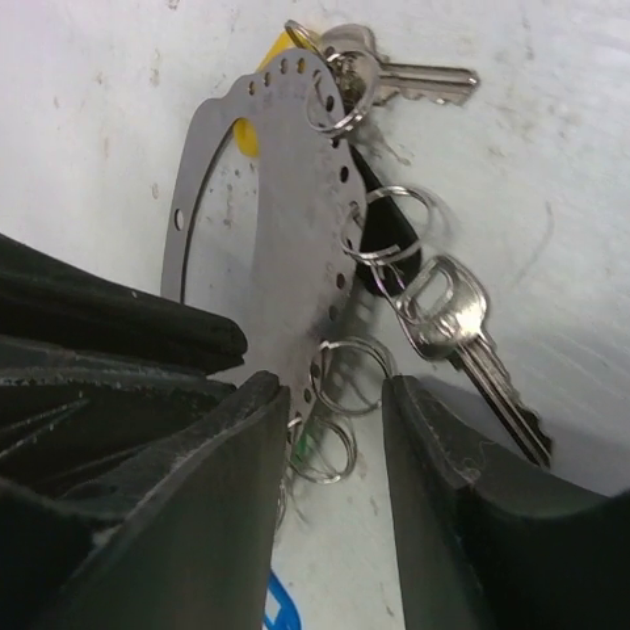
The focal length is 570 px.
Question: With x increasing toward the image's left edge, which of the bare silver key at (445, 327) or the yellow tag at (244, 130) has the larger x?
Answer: the yellow tag

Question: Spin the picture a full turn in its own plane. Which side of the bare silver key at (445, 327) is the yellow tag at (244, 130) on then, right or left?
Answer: left

